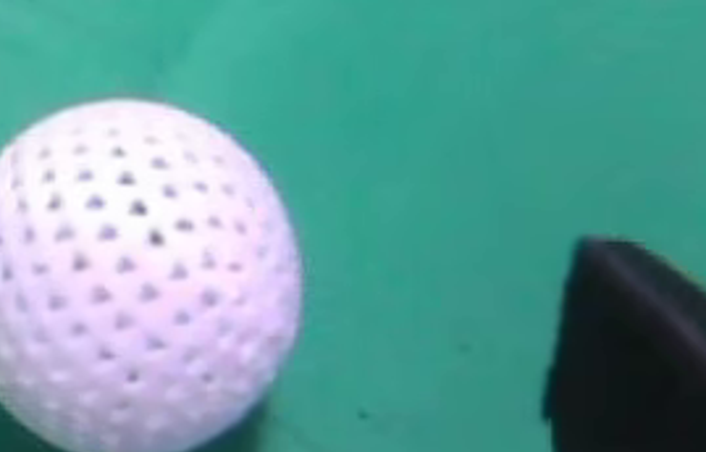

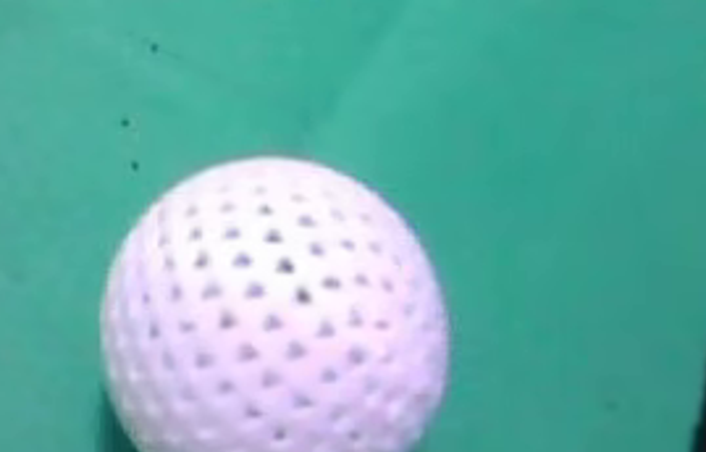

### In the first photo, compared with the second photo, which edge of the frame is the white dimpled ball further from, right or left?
right

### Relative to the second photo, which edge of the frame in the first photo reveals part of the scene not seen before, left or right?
right

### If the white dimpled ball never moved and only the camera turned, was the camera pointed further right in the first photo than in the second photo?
yes

